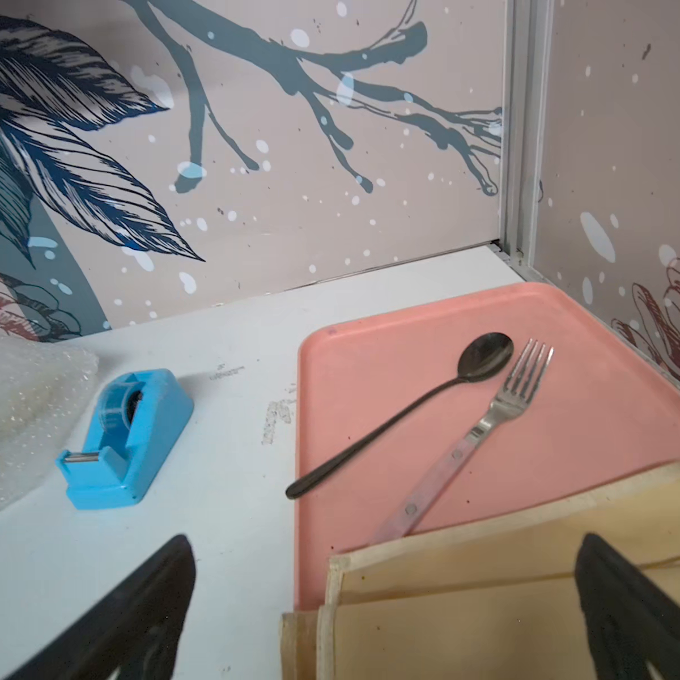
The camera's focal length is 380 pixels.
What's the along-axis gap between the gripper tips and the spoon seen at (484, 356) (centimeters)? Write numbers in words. twenty-two centimetres
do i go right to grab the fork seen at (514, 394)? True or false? true
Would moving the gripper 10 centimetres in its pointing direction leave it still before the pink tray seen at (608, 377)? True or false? true
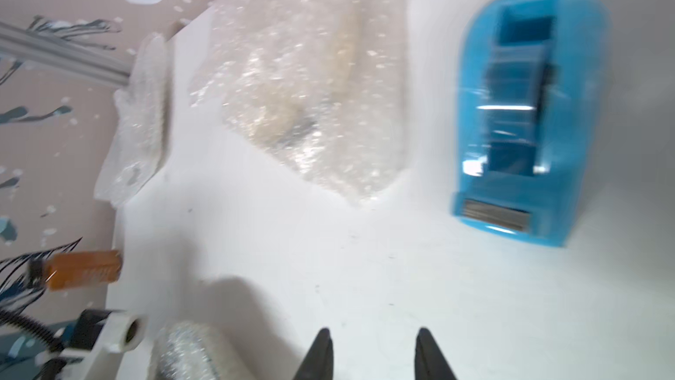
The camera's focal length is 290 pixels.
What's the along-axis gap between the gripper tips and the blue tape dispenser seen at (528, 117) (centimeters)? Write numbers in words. five centimetres
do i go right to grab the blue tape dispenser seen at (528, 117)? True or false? true
